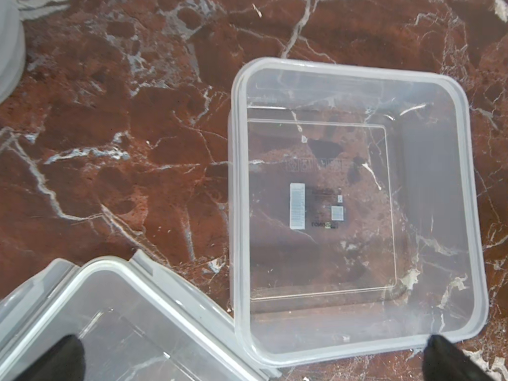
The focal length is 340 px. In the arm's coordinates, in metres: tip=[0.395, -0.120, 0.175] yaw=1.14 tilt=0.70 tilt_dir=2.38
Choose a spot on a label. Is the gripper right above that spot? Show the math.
Label: at (316, 208)
Going straight down, the gripper lands at: (197, 279)
Offset right in the picture ≈ 0.096 m
Offset up in the picture ≈ 0.051 m
Picture right, in the arm's axes = (cos(yaw), sin(yaw)) = (cos(1.14), sin(1.14)) = (0.418, 0.909)
Picture up, in the arm's axes = (-sin(yaw), cos(yaw)) = (-0.909, 0.418)
Move = offset right * picture right + offset up * picture up = 0.096 * (0.418, 0.909) + 0.051 * (-0.909, 0.418) = (-0.006, 0.109) m
Target = tip + move = (0.395, -0.120) + (-0.006, 0.109) = (0.389, -0.011) m
Length of the move = sqrt((-0.006)^2 + 0.109^2) = 0.109 m
Lined up (within 0.02 m)? 0.109 >= 0.02, so no
